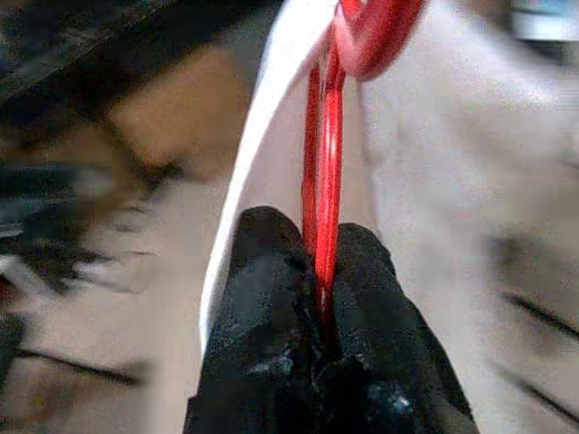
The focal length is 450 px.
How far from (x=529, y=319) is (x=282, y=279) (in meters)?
0.992

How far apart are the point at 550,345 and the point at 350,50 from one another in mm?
977

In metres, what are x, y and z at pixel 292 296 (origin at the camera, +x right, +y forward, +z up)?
(0.000, 0.066, -0.011)

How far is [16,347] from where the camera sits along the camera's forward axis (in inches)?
34.35

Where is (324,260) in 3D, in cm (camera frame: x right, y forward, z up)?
(0.5, 7.3, -0.7)

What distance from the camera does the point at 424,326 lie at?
69 millimetres

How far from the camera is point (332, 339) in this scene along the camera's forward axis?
6.6 centimetres

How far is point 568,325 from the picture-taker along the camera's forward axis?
887 mm

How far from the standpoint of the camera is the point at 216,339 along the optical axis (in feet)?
0.206

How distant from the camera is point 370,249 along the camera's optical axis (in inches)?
3.15

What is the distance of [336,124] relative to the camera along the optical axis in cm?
8.0

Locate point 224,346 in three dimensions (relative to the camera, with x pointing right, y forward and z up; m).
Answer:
(-0.009, 0.062, -0.018)

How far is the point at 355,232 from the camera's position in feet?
0.277

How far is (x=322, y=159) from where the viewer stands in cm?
7.7
